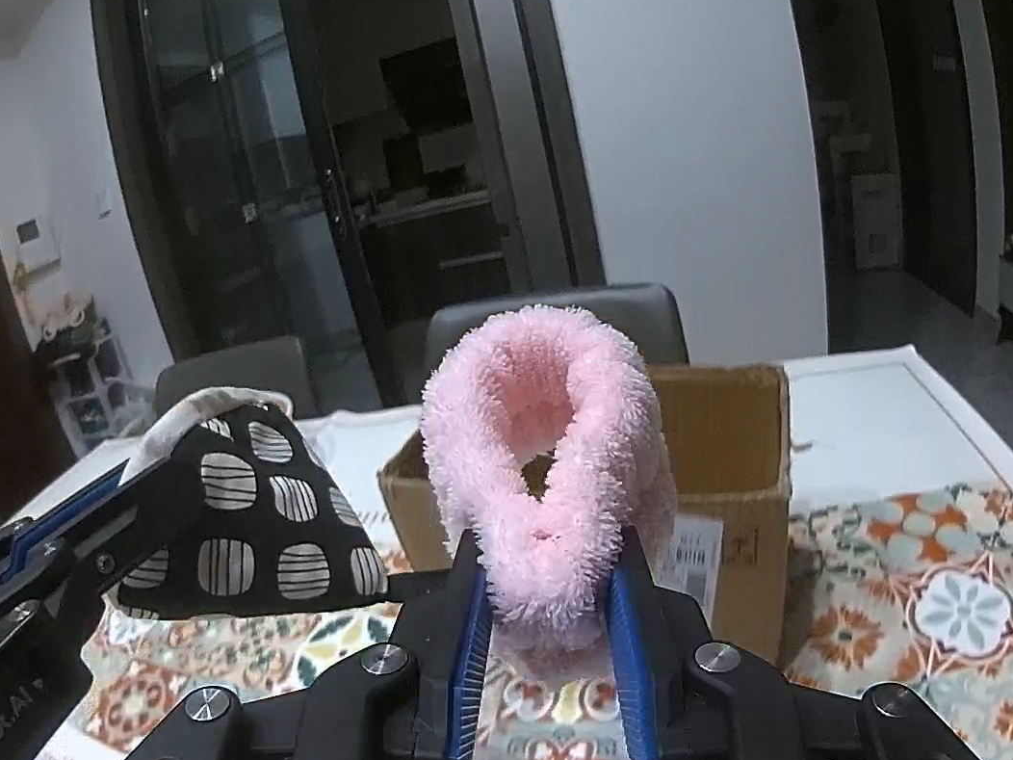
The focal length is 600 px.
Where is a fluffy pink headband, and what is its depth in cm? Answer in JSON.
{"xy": [539, 380], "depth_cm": 14.3}
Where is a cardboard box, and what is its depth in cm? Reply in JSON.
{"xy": [721, 418], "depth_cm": 39.7}
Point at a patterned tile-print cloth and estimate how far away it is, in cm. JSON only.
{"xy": [941, 592], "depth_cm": 33.4}
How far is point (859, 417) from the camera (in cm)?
56.0
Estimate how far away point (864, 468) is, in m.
0.48
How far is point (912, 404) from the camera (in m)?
0.56
